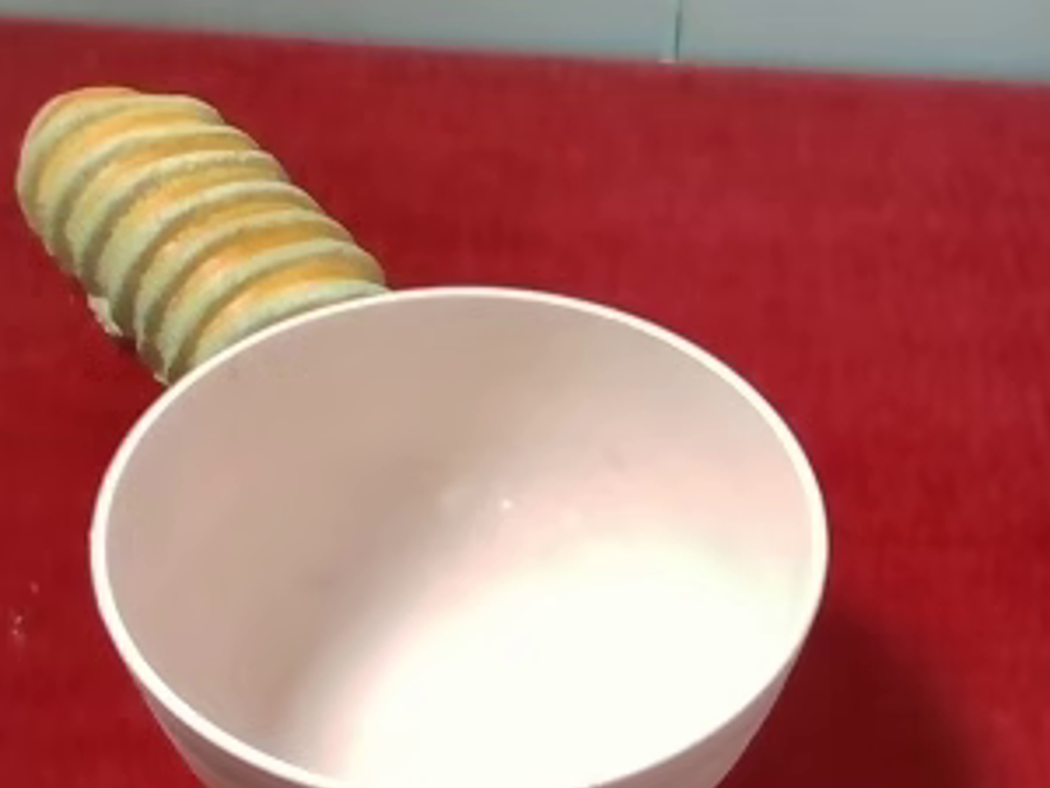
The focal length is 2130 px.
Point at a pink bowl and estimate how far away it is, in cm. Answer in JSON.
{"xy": [460, 565], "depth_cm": 49.7}
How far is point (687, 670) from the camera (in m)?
0.473
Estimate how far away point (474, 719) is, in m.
0.475
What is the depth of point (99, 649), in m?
0.490
